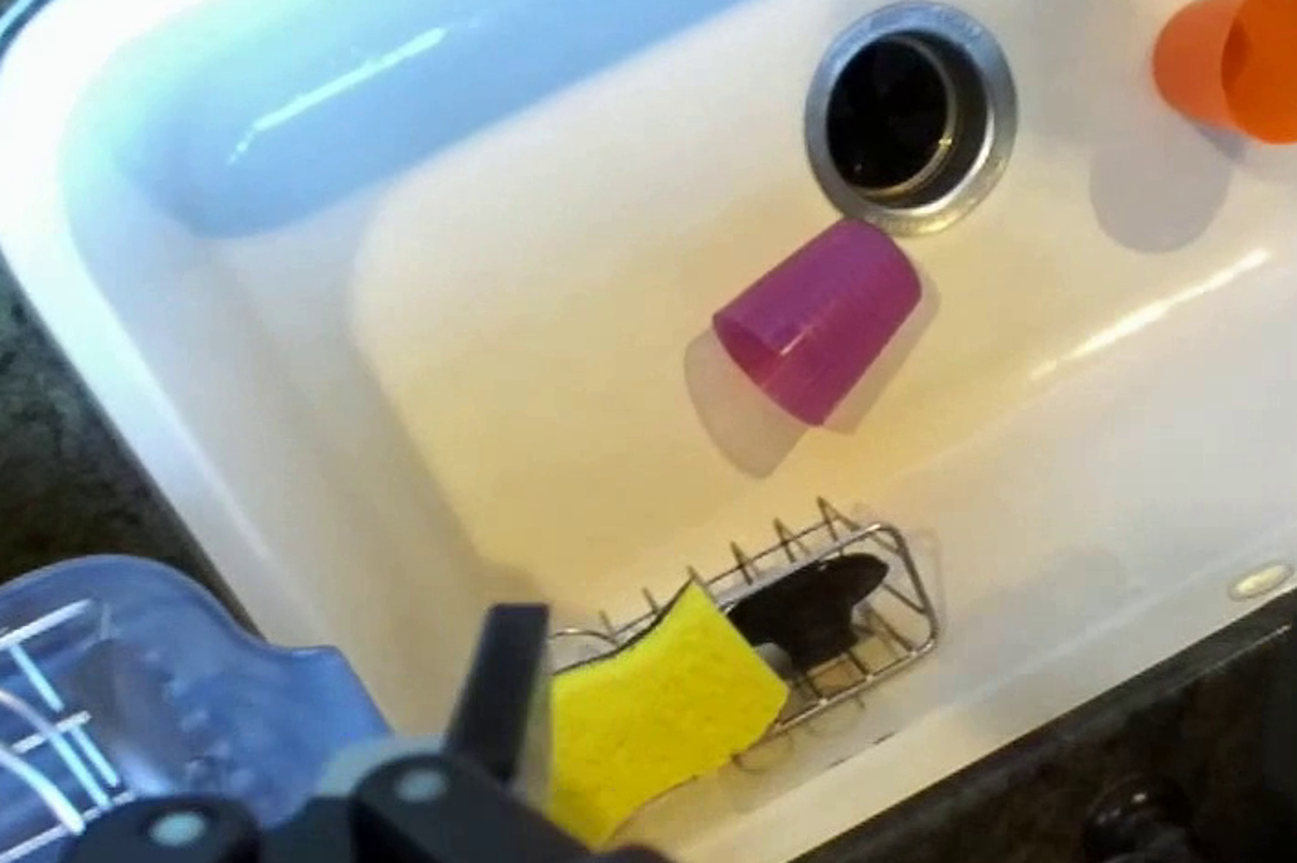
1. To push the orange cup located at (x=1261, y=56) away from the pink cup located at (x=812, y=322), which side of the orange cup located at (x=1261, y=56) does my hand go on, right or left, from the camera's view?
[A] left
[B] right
A
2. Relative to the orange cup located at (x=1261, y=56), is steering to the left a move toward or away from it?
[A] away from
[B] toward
A
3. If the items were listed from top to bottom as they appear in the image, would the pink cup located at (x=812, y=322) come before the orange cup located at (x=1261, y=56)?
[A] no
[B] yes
A
